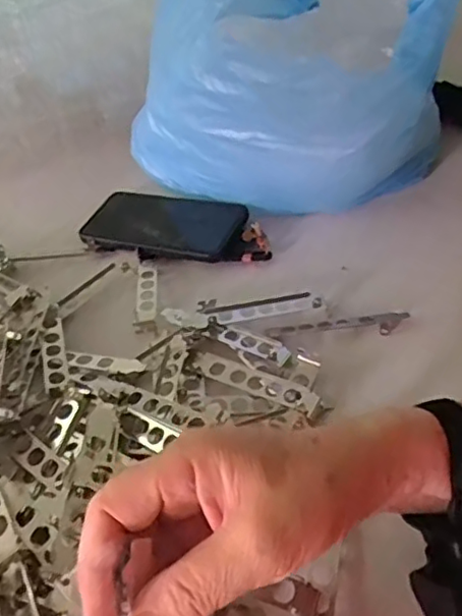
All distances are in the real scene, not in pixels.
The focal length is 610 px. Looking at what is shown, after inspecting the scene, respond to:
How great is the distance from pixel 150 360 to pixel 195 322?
0.159 ft

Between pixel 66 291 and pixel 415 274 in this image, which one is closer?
pixel 415 274

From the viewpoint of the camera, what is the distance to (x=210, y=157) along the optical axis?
54.6cm

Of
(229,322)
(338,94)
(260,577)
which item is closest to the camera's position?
(260,577)

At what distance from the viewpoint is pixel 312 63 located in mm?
415

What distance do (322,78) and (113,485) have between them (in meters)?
0.304

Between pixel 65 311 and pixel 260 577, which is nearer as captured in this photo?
pixel 260 577

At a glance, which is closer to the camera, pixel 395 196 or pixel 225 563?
pixel 225 563

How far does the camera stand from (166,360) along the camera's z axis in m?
0.487

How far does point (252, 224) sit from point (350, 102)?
0.167 metres

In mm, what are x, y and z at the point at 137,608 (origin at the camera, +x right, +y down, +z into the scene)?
(-38, 122, 261)

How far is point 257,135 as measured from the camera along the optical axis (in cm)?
49.0

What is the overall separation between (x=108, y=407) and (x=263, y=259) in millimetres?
202

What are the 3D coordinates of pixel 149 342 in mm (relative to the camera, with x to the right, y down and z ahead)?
(-67, 28, 512)

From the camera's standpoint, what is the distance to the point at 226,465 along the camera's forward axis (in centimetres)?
27.3

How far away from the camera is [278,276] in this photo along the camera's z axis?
0.542 metres

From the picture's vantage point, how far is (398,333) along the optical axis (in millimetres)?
485

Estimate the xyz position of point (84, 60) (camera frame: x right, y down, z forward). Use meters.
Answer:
(-0.170, -0.288, 0.700)

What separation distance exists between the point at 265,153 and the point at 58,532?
0.319 m

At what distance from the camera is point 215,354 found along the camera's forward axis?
482 millimetres

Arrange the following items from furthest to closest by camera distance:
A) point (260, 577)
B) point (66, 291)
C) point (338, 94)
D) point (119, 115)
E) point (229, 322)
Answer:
point (119, 115) → point (66, 291) → point (229, 322) → point (338, 94) → point (260, 577)

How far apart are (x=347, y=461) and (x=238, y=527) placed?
5.9 cm

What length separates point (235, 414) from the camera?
0.445m
